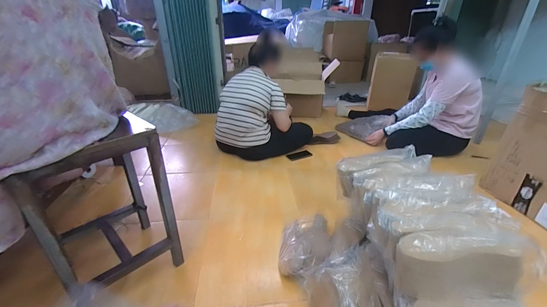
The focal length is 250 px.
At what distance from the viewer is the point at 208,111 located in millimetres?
2435

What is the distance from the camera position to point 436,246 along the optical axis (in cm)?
48.0

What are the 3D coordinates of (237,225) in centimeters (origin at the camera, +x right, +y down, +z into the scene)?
(-14.9, 29.7, 103.8)

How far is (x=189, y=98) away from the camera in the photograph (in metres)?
2.356

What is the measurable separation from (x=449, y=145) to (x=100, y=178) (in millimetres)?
2107

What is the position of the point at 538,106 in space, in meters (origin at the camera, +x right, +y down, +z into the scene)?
(1.097, -0.196, 1.036)

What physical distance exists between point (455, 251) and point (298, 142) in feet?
4.037

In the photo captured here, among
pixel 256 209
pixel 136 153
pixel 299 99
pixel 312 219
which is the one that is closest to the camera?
pixel 312 219

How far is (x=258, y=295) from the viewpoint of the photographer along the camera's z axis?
79.0 cm

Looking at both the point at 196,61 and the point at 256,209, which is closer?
the point at 256,209

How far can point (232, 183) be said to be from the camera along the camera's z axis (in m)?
1.344

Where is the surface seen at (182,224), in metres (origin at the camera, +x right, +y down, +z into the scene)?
(-0.372, 0.290, 1.027)

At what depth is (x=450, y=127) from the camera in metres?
1.570

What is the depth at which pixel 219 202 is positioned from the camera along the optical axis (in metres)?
1.179

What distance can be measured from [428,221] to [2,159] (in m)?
0.845

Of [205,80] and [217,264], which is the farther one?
[205,80]

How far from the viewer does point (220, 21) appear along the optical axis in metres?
2.114

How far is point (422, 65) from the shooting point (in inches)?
61.85

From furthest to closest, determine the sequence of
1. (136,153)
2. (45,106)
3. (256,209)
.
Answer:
1. (136,153)
2. (256,209)
3. (45,106)

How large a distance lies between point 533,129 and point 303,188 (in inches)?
40.00

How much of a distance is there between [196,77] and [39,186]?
1.611 metres

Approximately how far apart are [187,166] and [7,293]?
88.0cm
